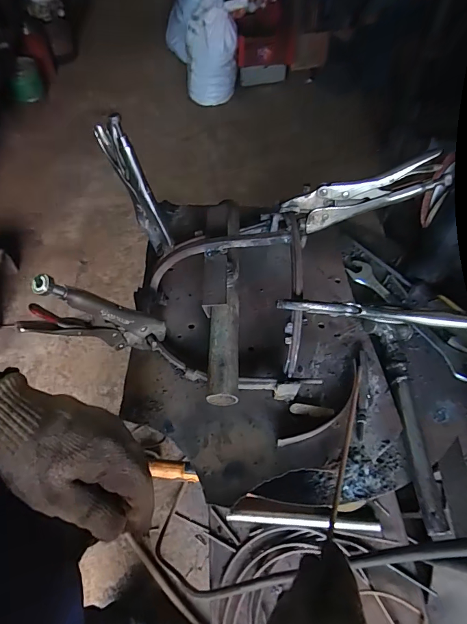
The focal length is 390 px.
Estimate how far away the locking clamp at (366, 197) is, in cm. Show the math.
Opposite edges: (298, 215), (453, 166)
True size: about 17.8 cm
Apparent size = sqrt((453 - 298)^2 + (215 - 166)^2) = 163 px
Distance from the camera = focal length * true size / apparent size = 390 * 17.8 / 163 = 42.6 cm
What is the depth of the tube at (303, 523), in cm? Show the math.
Opposite edges: (227, 515), (381, 527)
True size: about 25.7 cm
Apparent size = sqrt((381 - 227)^2 + (527 - 515)^2) = 154 px
Distance from the camera = focal length * true size / apparent size = 390 * 25.7 / 154 = 65.1 cm
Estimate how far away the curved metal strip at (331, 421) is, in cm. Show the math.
Opposite edges: (360, 365), (281, 447)
True size: about 12.4 cm
Apparent size = sqrt((360 - 281)^2 + (447 - 365)^2) = 114 px
Distance from the camera = focal length * true size / apparent size = 390 * 12.4 / 114 = 42.4 cm
